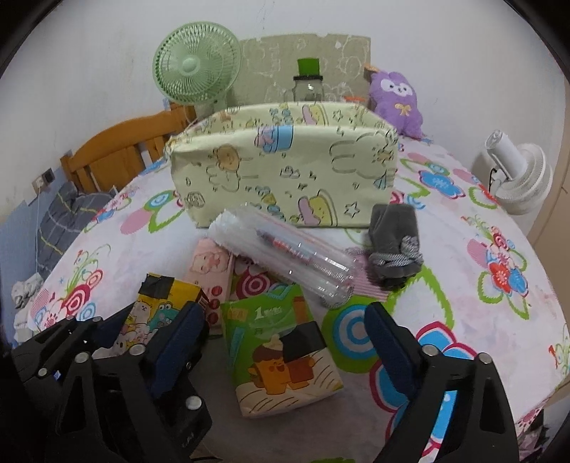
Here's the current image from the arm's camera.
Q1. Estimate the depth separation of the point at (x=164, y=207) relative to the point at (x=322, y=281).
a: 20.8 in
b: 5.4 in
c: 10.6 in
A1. b

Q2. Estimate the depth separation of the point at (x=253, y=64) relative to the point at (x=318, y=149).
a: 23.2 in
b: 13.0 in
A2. b

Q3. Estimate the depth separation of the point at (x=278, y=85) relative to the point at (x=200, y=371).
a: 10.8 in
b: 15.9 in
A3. b

